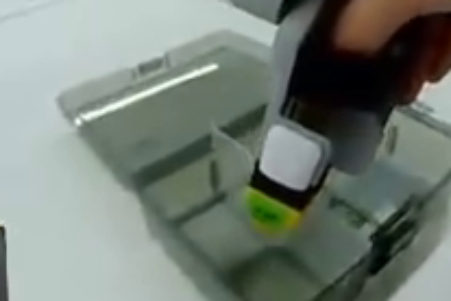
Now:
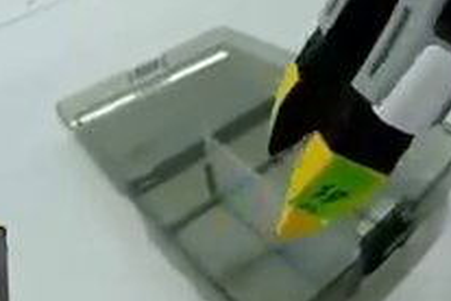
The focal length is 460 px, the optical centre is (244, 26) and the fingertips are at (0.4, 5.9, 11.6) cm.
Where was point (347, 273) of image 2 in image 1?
[352, 272]
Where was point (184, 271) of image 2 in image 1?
[188, 266]
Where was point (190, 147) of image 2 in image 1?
[195, 142]
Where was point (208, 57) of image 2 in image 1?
[211, 59]
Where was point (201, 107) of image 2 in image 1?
[205, 106]
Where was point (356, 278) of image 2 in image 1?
[361, 277]
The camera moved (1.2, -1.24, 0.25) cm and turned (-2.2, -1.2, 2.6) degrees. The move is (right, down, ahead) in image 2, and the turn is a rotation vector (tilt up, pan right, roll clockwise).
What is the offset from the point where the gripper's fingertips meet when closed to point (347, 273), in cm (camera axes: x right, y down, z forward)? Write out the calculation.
Same point in image 1: (352, 272)
Lens distortion: too large to triangulate
Depth by eye ≈ 17.8 cm
Right of the camera ≈ 4.5 cm
Down from the camera ≈ 10.9 cm
Offset = (right, down, depth) - fingertips = (4.5, 10.9, 17.8) - (0.4, 5.9, 11.6) = (4.1, 5.0, 6.2) cm
Is that point where the fingertips would close? no
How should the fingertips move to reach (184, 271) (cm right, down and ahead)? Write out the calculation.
Same point in image 1: (188, 266)
Lens distortion: too large to triangulate
Depth by eye ≈ 22.3 cm
Right of the camera ≈ -3.3 cm
Down from the camera ≈ 13.3 cm
Offset = (right, down, depth) - fingertips = (-3.3, 13.3, 22.3) - (0.4, 5.9, 11.6) = (-3.7, 7.4, 10.7) cm
Is that point where the fingertips would close? no
